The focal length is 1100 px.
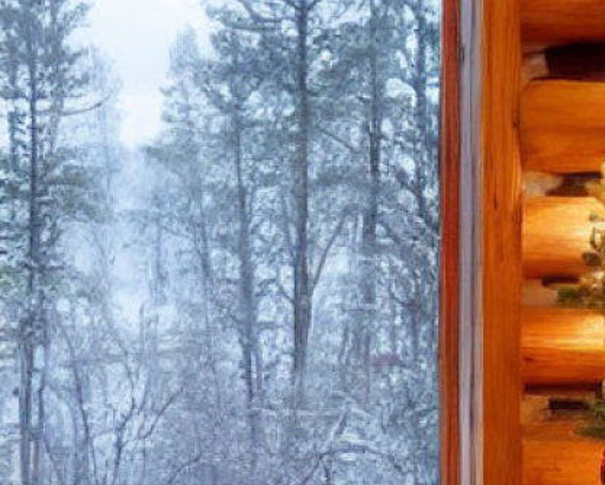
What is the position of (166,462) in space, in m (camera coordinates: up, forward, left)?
(-0.66, 3.28, 0.41)

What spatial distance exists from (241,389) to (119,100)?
3.07ft

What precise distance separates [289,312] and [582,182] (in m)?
0.98

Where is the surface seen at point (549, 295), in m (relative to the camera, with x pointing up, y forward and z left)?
(-0.16, 3.32, -0.75)

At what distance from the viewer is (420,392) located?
3369 mm

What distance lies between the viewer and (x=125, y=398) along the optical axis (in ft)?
10.8

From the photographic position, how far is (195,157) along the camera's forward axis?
132 inches

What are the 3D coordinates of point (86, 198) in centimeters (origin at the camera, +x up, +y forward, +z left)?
(13, 332, 64)

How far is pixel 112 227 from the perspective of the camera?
10.9ft

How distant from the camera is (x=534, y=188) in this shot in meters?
3.35

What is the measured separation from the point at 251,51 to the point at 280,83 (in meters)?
0.13

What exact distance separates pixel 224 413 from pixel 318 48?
114 cm

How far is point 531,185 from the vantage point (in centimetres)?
335

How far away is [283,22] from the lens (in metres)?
3.42

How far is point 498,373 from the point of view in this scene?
320cm

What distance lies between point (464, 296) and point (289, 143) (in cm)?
71

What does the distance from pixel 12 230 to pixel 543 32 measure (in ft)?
5.53

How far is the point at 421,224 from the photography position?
3.41 meters
